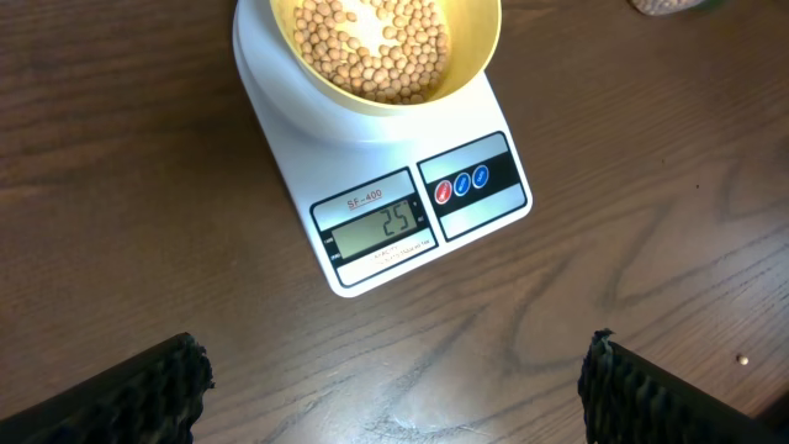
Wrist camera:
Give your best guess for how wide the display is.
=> 18 mm
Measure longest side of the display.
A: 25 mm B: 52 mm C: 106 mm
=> B: 52 mm
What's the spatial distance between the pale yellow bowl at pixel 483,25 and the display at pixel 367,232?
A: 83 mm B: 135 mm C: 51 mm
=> B: 135 mm
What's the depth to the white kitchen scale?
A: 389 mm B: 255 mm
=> B: 255 mm
